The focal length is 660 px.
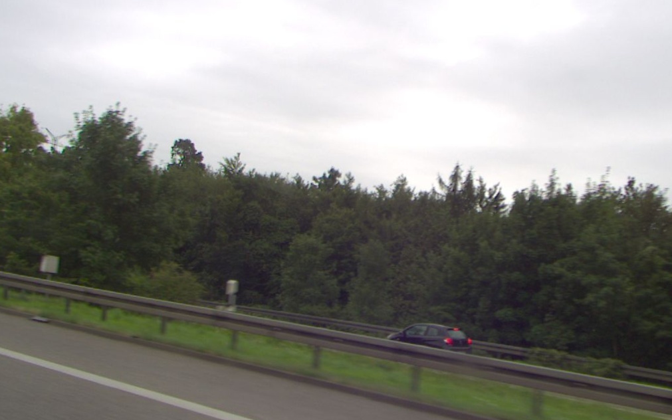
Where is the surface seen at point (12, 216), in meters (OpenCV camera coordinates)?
(-11.41, 0.30, 24.49)

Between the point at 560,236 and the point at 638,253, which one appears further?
the point at 560,236

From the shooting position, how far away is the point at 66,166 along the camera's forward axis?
26699 mm

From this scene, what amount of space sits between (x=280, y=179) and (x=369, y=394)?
228 ft

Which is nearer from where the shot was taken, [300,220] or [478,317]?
[478,317]

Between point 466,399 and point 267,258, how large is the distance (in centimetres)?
5364

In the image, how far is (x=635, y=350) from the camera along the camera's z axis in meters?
30.7

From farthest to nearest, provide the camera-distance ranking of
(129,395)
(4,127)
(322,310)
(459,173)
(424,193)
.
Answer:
(424,193) > (459,173) > (322,310) > (4,127) > (129,395)

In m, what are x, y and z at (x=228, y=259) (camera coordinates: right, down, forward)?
(-10.01, 4.60, 62.84)

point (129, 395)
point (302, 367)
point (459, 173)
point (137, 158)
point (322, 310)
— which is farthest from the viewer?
point (459, 173)

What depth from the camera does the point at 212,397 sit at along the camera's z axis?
7.96 m

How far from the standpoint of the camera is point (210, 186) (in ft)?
239

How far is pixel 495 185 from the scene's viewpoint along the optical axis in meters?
55.4

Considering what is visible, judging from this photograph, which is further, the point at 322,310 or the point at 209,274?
the point at 209,274

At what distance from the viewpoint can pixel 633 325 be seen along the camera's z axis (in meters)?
31.8

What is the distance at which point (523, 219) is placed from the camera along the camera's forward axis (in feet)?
113

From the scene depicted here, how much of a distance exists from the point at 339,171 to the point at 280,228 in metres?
17.2

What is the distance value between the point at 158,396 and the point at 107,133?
21059 mm

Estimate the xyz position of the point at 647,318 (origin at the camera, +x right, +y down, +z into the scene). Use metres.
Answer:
(17.15, 5.67, 34.52)

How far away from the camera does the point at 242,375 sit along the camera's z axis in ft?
33.0

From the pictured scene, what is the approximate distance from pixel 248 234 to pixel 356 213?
11139 millimetres

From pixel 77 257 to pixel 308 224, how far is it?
45978 millimetres

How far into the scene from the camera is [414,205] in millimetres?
61010
